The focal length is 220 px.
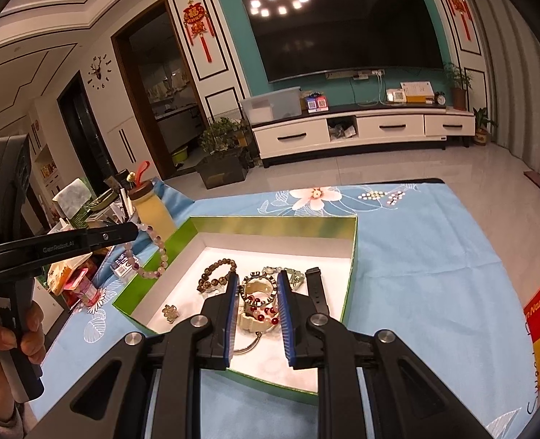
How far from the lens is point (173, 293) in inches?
12.74

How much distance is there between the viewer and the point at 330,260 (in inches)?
12.00

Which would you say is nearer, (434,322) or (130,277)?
(434,322)

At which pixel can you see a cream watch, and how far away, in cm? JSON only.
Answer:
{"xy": [260, 317], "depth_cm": 22.5}

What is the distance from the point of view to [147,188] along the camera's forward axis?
41.7cm

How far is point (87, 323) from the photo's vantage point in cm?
29.1

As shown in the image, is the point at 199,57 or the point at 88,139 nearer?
the point at 199,57

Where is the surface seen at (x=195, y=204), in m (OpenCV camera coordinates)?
(-0.200, -0.042, 0.579)

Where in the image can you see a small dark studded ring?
(254, 275)

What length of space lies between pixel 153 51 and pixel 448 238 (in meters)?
4.507

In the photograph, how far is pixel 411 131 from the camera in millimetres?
1443

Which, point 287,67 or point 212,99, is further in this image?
point 212,99

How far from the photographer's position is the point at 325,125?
159.1cm

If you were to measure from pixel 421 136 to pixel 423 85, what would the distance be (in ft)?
1.749

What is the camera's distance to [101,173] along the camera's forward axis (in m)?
2.983

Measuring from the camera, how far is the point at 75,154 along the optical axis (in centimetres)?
253.8

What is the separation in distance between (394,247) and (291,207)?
227 millimetres

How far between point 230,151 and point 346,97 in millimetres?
1155

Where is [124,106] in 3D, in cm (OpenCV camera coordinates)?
(-174.8, -138.8, 202.4)
